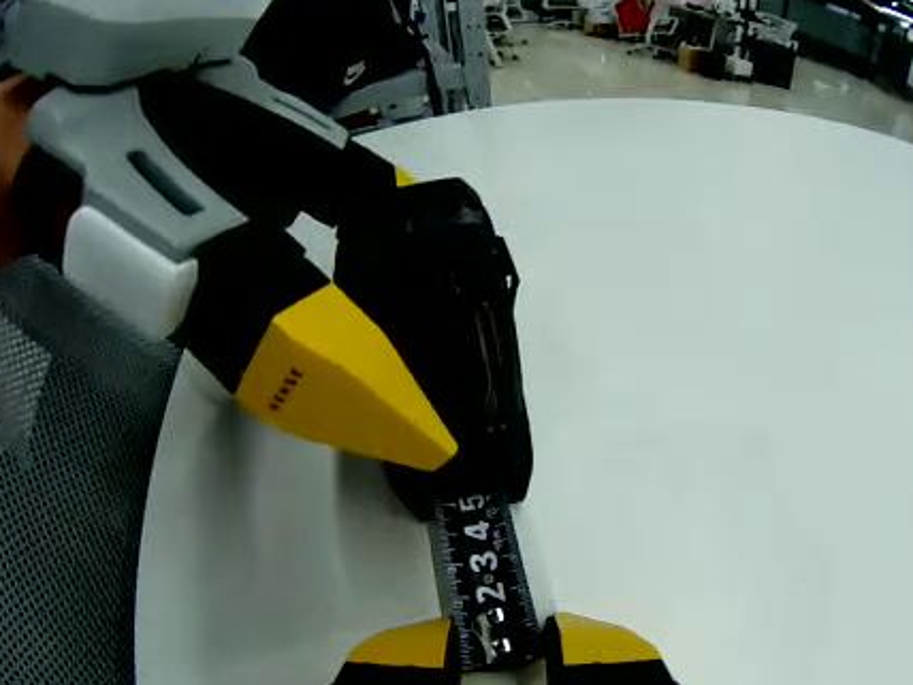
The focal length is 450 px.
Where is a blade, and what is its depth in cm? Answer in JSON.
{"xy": [478, 575], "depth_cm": 11.7}
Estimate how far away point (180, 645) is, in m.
0.12
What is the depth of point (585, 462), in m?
0.16
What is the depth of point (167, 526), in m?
0.15
